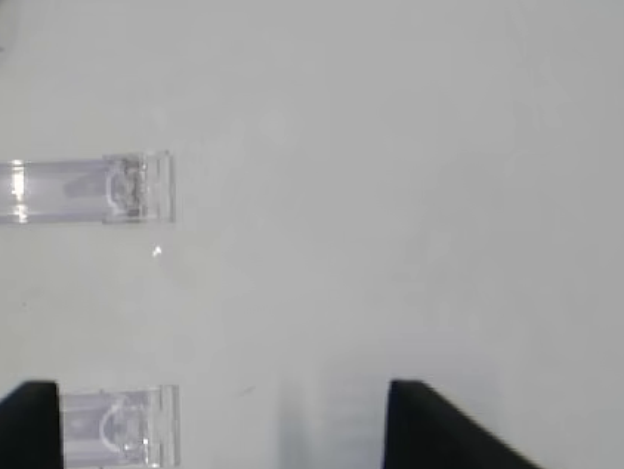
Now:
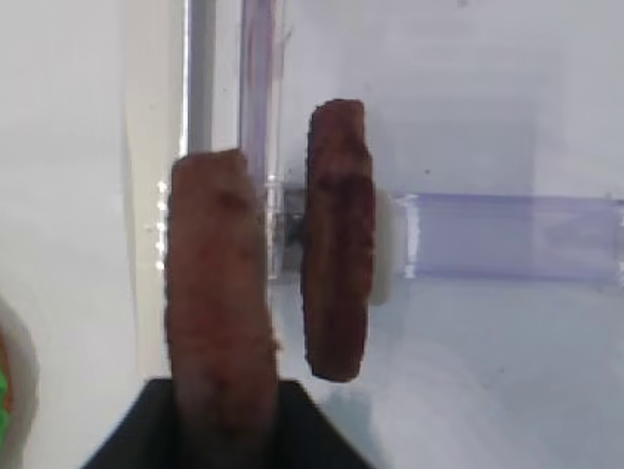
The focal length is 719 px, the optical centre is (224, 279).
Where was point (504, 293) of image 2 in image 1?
[35, 231]
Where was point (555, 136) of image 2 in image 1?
[63, 124]
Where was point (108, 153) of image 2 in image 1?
out of view
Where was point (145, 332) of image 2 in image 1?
out of view
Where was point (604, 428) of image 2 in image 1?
[119, 328]
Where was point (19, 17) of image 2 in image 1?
out of view
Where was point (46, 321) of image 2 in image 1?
out of view
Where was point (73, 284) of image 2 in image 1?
out of view
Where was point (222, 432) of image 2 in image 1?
moved
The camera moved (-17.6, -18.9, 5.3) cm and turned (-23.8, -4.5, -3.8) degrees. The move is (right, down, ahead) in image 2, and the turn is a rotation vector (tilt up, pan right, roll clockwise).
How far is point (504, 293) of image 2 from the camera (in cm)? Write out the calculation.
In image 1: (35, 231)
Lens distortion: small
Corrected for the turn = (35, 231) rotated by (23.8, 4.5, 3.8) degrees = (90, -106)
Disparity in x = 90 - 504 = -414 px
Pixels from centre = 90 - 224 = -134 px
Depth = (focal length * move right - pixels from centre * move ahead) / disparity = (719 * (-17.6) - (-134) * 5.3) / (-414) = (-12654.4 - (-710.2)) / (-414) = -11944.2 / (-414) = 28.9 cm
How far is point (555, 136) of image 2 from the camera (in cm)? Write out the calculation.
In image 1: (63, 124)
Lens distortion: small
Corrected for the turn = (63, 124) rotated by (23.8, 4.5, 3.8) degrees = (119, -248)
Disparity in x = 119 - 555 = -436 px
Pixels from centre = 119 - 224 = -105 px
Depth = (focal length * move right - pixels from centre * move ahead) / disparity = (719 * (-17.6) - (-105) * 5.3) / (-436) = (-12654.4 - (-556.5)) / (-436) = -12097.9 / (-436) = 27.7 cm
